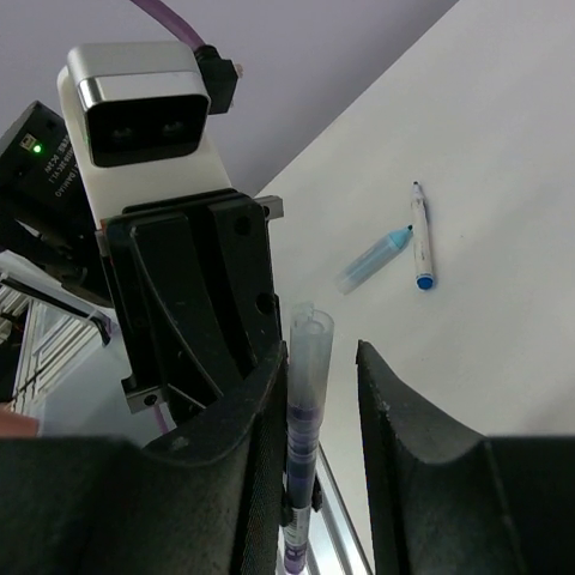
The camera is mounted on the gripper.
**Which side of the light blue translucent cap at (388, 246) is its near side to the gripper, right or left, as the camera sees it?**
Left

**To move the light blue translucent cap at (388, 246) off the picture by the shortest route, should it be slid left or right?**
Right

